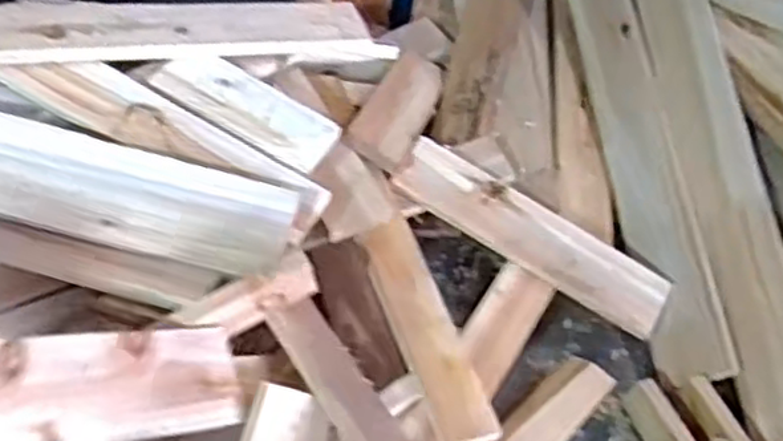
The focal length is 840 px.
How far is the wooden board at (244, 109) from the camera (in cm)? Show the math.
Endpoints: (165, 62), (327, 153)
True size ≈ 16.3 cm
Apparent size = sqrt((327 - 165)^2 + (153 - 62)^2) = 186 px
Distance from the camera = focal length * true size / apparent size = 840 * 16.3 / 186 = 73.6 cm
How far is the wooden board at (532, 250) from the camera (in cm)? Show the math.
Endpoints: (411, 163), (659, 312)
True size ≈ 27.0 cm
Apparent size = sqrt((659 - 411)^2 + (312 - 163)^2) = 289 px
Distance from the camera = focal length * true size / apparent size = 840 * 27.0 / 289 = 78.5 cm
